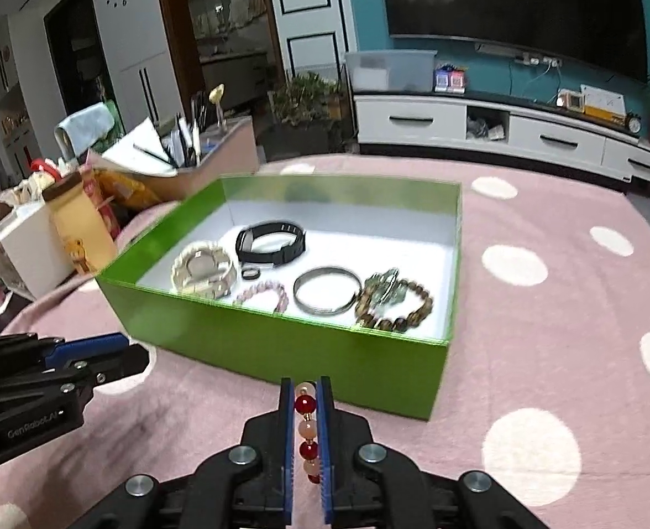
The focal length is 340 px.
depth of the open green box located at x=291, y=345: 18.9 cm
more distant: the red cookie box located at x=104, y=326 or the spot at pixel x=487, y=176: not in this picture
